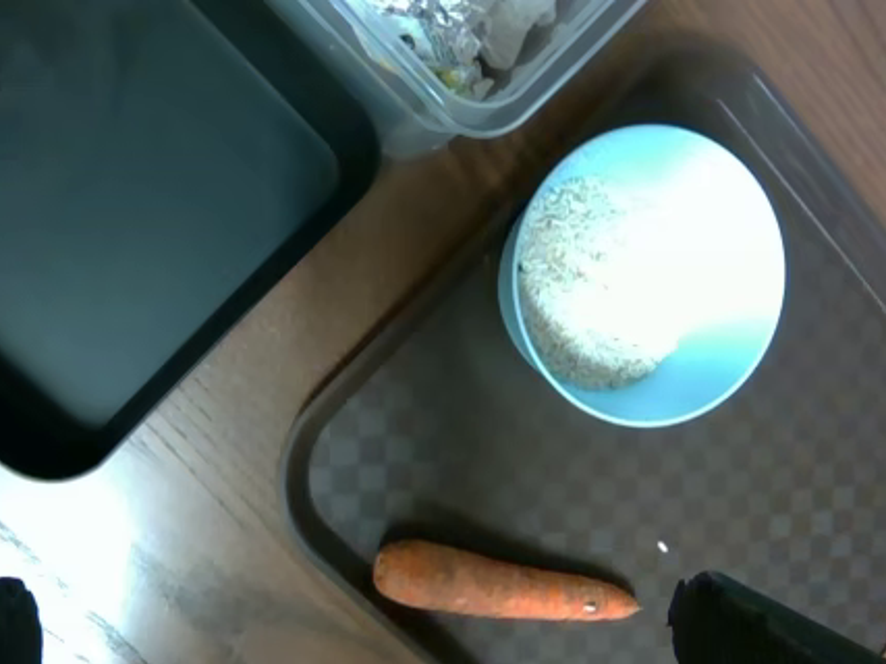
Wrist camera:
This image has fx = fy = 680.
**Which image direction, right or left, takes a centred tool away from the black tray at [810, 490]?**
left

**If the camera panned right, would the small light blue bowl at [640, 156]'s distance from the centre of the view grow?**
no

